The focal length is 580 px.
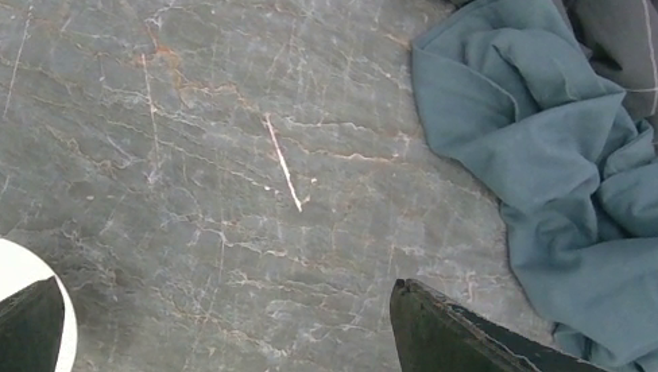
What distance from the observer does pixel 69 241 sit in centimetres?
32.2

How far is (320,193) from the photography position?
1.324ft

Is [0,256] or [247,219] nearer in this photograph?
[0,256]

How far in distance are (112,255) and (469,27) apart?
309 millimetres

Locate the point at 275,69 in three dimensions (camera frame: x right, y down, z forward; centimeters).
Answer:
(-3.7, -7.9, 40.2)

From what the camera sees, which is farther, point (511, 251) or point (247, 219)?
point (511, 251)

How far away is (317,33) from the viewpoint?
421 mm

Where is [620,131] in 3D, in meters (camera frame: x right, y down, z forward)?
(0.213, -0.039, 0.476)

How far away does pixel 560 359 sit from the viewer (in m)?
0.099

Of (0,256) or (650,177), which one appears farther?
(650,177)

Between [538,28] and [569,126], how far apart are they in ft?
0.236

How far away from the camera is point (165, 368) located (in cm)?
33.7

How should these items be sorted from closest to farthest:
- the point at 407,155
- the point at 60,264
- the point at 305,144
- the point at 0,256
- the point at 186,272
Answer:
the point at 0,256, the point at 60,264, the point at 186,272, the point at 305,144, the point at 407,155

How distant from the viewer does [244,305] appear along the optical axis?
0.367 m

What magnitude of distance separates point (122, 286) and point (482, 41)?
0.305 meters

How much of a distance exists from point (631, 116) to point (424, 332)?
16.33 inches

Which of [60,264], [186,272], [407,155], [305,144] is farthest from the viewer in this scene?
[407,155]

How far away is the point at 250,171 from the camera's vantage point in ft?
1.253

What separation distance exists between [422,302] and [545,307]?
35.8cm

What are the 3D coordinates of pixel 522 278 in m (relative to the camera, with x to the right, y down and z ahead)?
(0.141, 0.070, 0.457)

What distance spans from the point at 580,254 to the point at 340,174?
17.8 cm

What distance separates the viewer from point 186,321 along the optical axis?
34.8 cm

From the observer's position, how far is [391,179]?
0.432 meters
